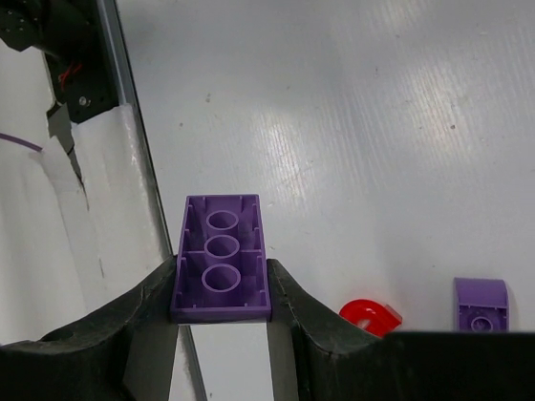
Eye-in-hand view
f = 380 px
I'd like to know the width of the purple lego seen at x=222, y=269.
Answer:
Approximately 31mm
